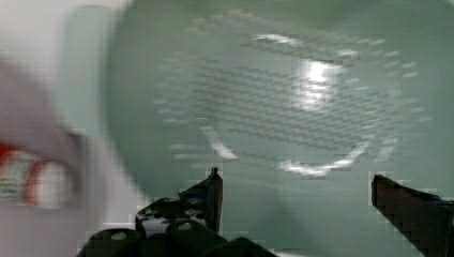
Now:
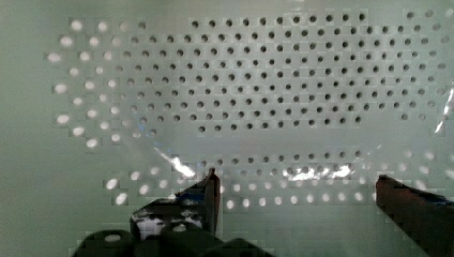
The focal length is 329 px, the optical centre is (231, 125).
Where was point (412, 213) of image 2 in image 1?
on the gripper
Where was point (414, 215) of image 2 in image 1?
on the gripper
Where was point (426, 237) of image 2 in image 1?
on the gripper
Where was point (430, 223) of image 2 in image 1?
on the gripper
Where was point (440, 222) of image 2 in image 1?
on the gripper
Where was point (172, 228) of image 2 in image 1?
on the gripper
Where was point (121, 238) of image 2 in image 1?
on the gripper
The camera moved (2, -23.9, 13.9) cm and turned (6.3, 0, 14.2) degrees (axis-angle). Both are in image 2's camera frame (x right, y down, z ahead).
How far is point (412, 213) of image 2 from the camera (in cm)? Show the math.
Match in image 1: it moves with the camera, so can't triangulate
Estimated depth ≈ 14.0 cm
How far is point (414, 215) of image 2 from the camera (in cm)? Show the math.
Match in image 1: it moves with the camera, so can't triangulate
Estimated depth ≈ 13.9 cm
